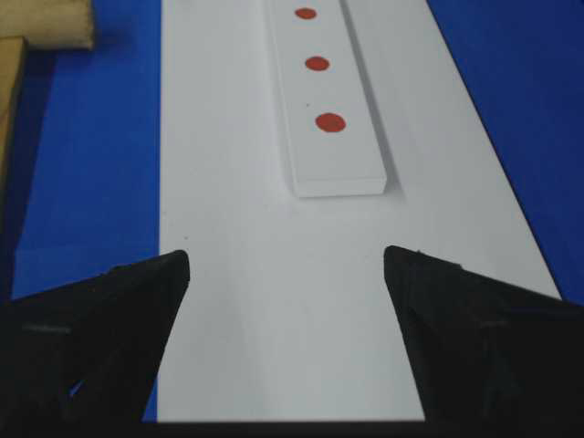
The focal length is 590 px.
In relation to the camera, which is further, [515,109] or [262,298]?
[515,109]

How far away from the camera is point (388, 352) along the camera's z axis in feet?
0.999

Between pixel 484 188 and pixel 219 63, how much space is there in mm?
209

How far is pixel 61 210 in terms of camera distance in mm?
362

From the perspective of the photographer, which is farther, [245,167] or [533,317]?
[245,167]

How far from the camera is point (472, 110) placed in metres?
0.425

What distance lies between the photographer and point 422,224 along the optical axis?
0.361 metres

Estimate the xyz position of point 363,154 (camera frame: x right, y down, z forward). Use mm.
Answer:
(47, -45, 370)

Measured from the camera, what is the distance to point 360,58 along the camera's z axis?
45.2cm

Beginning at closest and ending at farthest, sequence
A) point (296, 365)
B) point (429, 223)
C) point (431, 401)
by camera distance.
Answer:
point (431, 401) < point (296, 365) < point (429, 223)

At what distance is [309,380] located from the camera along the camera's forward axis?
29.3cm

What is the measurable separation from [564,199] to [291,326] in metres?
0.210

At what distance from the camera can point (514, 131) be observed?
427mm

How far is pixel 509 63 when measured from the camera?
0.474 meters

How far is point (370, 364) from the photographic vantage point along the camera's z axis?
0.300 meters

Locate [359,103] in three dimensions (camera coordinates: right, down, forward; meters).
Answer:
(0.047, -0.083, 0.397)

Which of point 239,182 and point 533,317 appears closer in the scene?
point 533,317

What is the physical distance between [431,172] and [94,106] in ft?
0.775

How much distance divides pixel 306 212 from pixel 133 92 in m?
0.165

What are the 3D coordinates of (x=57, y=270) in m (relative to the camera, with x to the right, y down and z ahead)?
(-0.131, 0.024, 0.336)

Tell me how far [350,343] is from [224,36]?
26.8cm

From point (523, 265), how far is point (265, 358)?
0.536 ft

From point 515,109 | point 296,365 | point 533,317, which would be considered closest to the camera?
point 533,317
